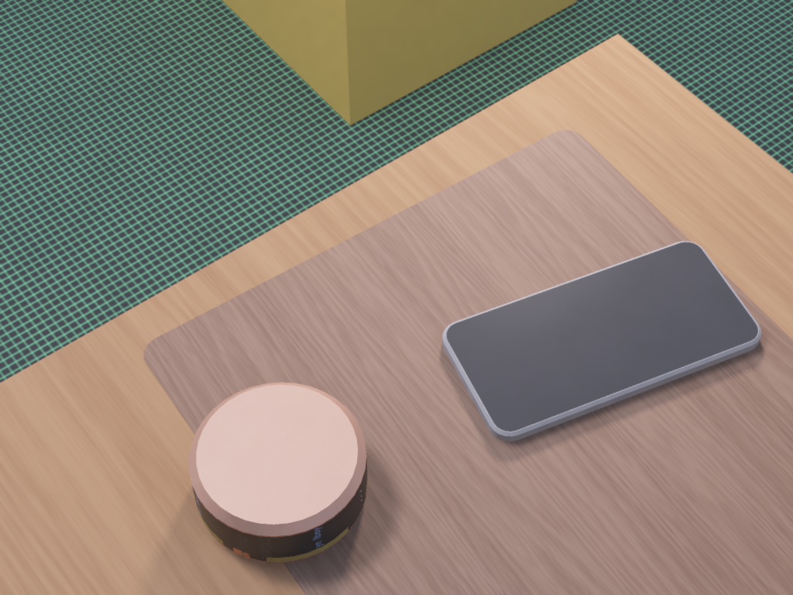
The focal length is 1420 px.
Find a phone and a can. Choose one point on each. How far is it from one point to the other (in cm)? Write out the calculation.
Phone: at (599, 339), depth ≈ 74.8 cm
Can: at (279, 472), depth ≈ 67.0 cm
Difference across the image ≈ 17.3 cm
Depth difference = 74.8 - 67.0 = 7.8 cm
Distance = √(difference across the image² + depth difference²) = √(17.3² + 7.8²) = 19.0 cm
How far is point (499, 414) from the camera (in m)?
0.72
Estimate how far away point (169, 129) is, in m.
2.06
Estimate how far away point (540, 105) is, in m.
0.86
